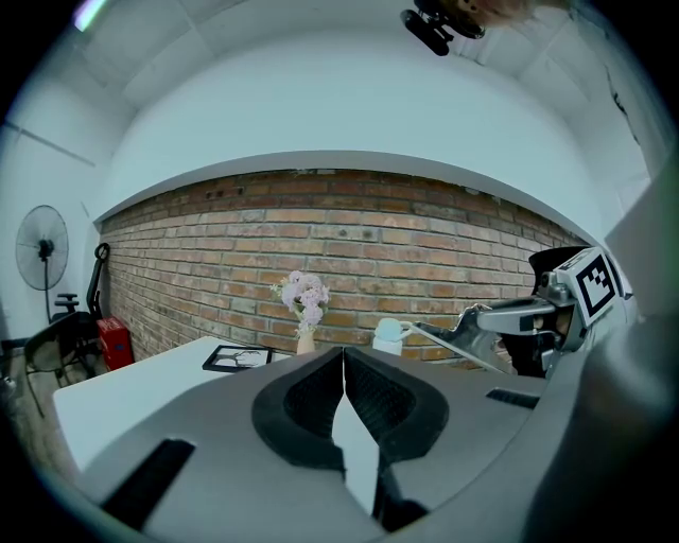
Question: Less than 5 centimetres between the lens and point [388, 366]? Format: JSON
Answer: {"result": false}

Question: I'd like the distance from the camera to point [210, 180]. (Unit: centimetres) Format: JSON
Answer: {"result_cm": 58.4}

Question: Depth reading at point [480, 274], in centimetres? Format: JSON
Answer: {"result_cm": 50.7}

